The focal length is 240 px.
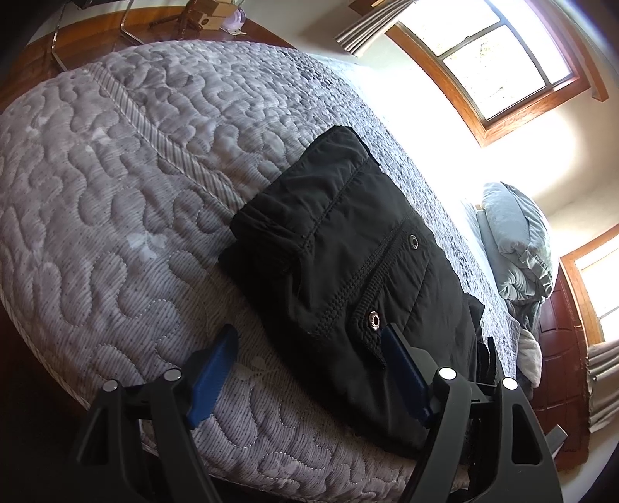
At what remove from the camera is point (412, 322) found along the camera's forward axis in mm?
152

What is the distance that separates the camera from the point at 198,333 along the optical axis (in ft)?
0.34

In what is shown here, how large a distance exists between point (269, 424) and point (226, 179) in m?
0.15

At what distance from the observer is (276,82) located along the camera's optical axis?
0.805 ft

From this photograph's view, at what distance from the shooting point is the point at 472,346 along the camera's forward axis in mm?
220

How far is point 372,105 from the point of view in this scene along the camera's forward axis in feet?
2.07

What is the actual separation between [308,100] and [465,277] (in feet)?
1.78

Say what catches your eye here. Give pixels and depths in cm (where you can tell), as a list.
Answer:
- wood-framed window [499,58]
- black pants [348,271]: 13.4 cm
- grey quilted mattress [115,193]: 9.4 cm

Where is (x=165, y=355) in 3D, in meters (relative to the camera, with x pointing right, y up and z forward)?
(-0.066, -0.042, 0.089)

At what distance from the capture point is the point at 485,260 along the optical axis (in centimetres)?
89.6

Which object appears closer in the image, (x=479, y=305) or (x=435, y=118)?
(x=479, y=305)

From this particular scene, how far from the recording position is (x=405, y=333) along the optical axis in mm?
146

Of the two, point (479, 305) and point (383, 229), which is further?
point (479, 305)

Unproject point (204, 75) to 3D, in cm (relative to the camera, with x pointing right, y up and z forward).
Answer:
(-10.0, 17.9, 15.6)

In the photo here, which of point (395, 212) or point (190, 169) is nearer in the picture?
point (190, 169)

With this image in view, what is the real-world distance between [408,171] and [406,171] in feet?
0.04

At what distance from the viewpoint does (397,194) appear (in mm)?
185

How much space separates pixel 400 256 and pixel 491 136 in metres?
2.22
